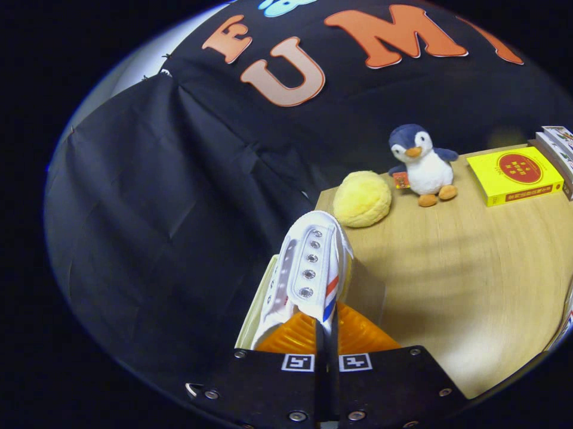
camera proximity the wooden bench located at (462, 269) vs the white shoe located at (310, 270)	white shoe
sensor-to-pixel (216, 171) distance (cm)	86.8
pixel (351, 357) depth value (cm)	5.9
distance from camera to pixel (483, 218) (cm)	25.6
depth to pixel (178, 319) (cm)	59.8
